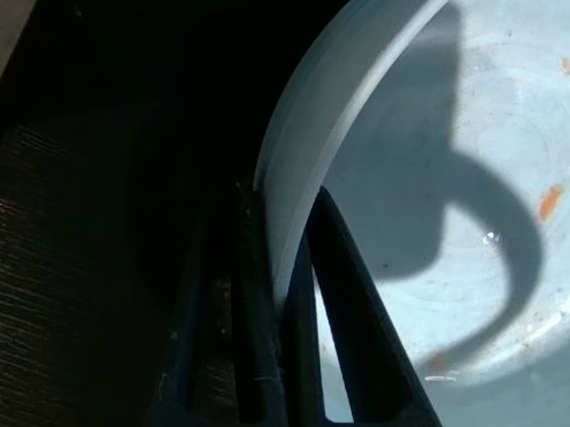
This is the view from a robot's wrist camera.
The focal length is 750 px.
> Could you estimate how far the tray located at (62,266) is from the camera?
about 14 cm
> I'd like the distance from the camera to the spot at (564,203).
about 17 cm
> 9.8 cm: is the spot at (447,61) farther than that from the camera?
yes
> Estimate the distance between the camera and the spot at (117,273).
about 15 cm
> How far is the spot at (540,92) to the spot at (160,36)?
about 8 cm
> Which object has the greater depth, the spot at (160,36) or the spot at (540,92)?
the spot at (540,92)
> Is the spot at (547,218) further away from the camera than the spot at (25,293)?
yes
